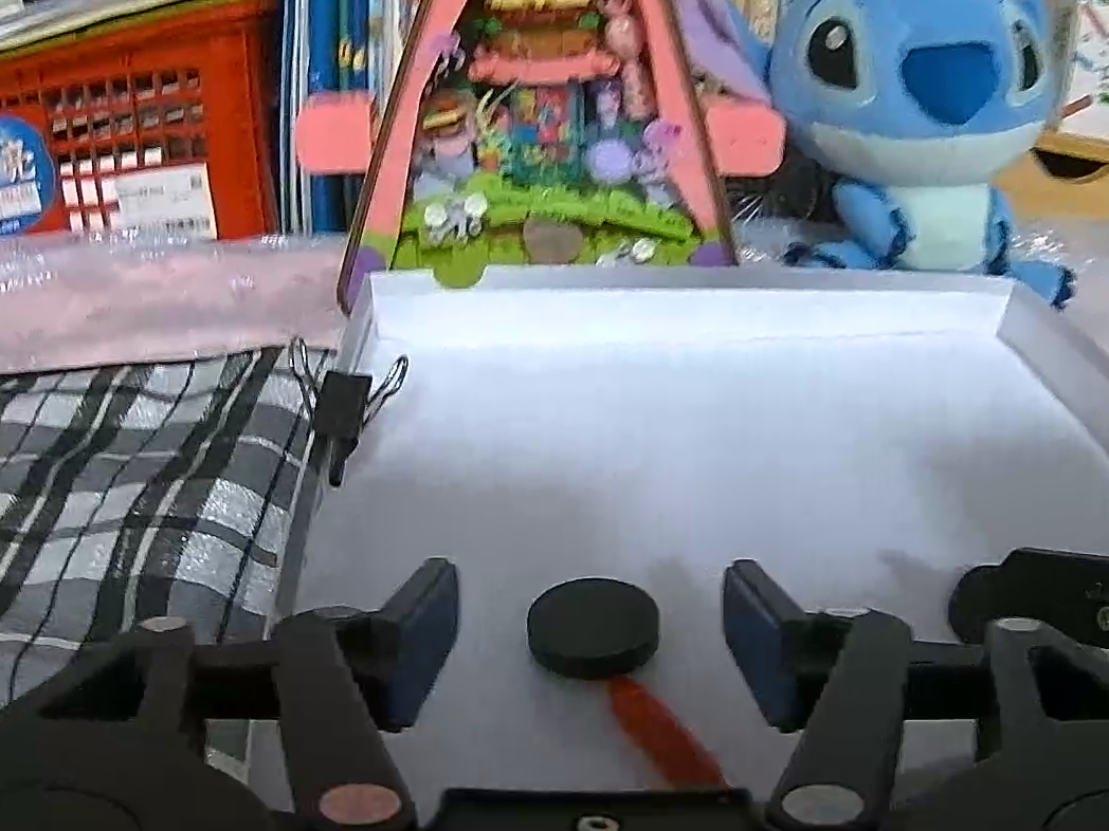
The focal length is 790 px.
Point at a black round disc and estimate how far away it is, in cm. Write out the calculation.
Pixel: (592, 627)
Opposite edges: (527, 628), (657, 628)
Span in pixels = 657 - 527 = 130 px
Physical span ≈ 3.2 cm
Distance from the camera = focal length * physical span / span in pixels = 790 * 3.2 / 130 = 19.4 cm
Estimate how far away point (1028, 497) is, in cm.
25.1
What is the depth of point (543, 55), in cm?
31.3
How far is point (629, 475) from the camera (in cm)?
25.2
